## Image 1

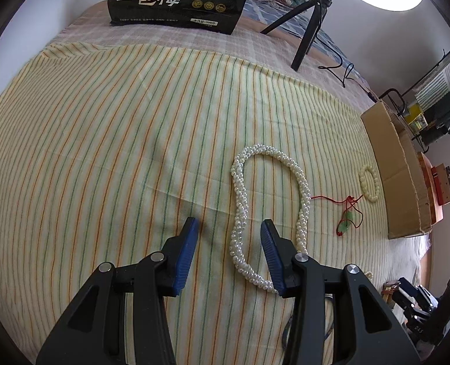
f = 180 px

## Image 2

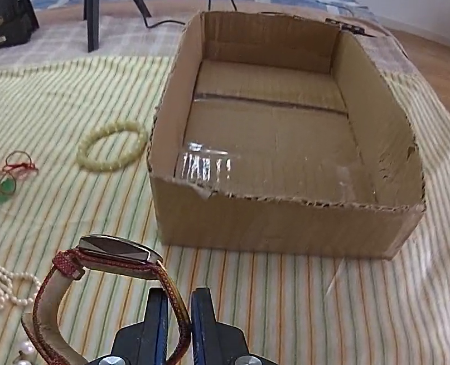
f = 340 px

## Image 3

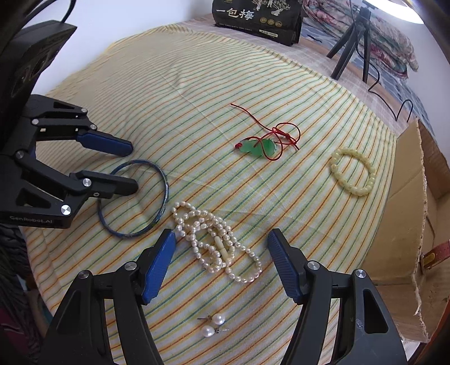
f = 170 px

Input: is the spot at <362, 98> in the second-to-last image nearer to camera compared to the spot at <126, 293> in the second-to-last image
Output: No
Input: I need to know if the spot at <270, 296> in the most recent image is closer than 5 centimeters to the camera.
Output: No
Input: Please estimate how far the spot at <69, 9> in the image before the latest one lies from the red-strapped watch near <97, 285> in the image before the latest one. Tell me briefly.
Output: Around 57.0 centimeters, point to point.
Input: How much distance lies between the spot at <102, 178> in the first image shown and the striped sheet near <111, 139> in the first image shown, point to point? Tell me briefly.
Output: Around 3.3 centimeters, point to point.
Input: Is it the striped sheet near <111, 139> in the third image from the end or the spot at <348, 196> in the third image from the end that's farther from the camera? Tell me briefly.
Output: The spot at <348, 196> in the third image from the end is more distant.
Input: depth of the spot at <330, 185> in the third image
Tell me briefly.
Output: Roughly 12.8 centimeters.
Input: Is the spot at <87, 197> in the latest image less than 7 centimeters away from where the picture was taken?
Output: No
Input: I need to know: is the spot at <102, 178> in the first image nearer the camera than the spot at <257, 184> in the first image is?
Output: Yes
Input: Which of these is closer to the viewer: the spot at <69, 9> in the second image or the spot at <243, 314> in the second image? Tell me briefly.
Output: The spot at <243, 314> in the second image, by the look of it.
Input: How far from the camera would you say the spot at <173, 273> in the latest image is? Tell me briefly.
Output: 10.3 centimeters or so.
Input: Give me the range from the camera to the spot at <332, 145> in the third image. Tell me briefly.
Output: Close to 14.6 centimeters.
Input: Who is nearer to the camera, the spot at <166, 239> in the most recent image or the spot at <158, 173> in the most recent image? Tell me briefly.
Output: The spot at <166, 239> in the most recent image is closer.
